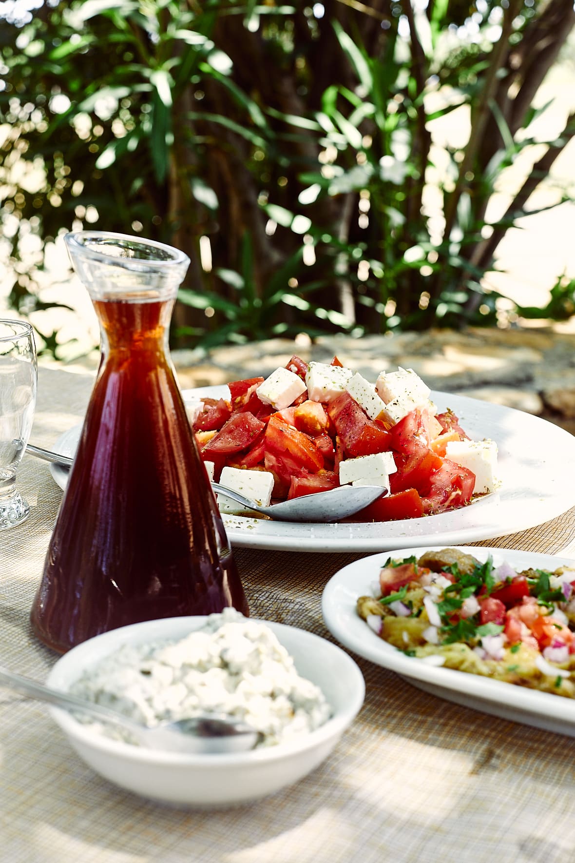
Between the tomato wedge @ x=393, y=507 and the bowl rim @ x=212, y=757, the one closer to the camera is the bowl rim.
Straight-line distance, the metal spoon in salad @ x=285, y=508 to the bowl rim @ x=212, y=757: 9.7 inches.
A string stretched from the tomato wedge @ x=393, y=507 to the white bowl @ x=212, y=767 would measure 11.2 inches.
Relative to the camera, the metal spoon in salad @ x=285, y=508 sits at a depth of 28.3 inches.
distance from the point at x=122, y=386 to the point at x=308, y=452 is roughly 8.3 inches
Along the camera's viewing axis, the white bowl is 19.2 inches out.
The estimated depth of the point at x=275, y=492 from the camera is 30.6 inches.
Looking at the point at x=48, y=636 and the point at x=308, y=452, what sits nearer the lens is the point at x=48, y=636.
